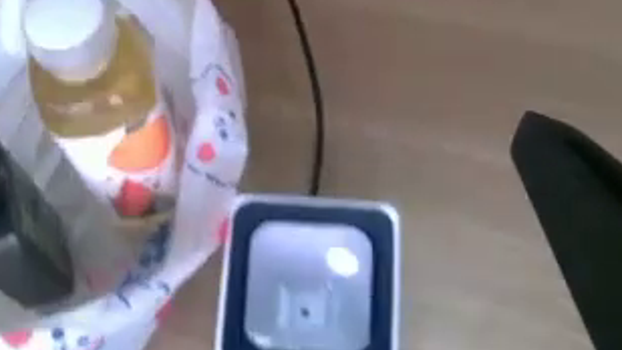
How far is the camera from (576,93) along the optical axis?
475mm

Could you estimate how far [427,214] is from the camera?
0.431 meters

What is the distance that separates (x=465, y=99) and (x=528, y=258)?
115mm

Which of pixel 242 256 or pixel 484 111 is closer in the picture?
pixel 242 256

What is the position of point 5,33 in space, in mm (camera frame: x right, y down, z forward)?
(-224, -105, 456)

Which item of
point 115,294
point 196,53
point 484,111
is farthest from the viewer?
point 484,111

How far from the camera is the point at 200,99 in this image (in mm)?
369

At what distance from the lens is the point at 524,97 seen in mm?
472

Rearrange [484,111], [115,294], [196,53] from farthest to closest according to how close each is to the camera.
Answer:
[484,111] > [196,53] > [115,294]

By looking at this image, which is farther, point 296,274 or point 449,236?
point 449,236

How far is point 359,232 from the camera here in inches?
13.94

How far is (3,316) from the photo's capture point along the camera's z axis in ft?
1.169

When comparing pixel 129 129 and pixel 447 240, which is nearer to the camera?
pixel 129 129

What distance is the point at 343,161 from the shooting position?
0.445 metres

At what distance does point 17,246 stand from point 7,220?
1.4 centimetres

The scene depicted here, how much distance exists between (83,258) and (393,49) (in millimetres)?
262

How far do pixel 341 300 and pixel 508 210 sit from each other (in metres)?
0.147

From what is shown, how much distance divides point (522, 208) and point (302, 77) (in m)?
0.167

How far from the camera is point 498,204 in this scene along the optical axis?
0.436 meters

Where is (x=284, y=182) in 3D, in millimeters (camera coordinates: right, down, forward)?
(-18, 5, 434)

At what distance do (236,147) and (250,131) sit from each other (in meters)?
0.079

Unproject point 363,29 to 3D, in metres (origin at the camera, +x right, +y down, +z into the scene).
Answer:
(0.037, -0.107, 0.497)

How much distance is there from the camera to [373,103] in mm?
467
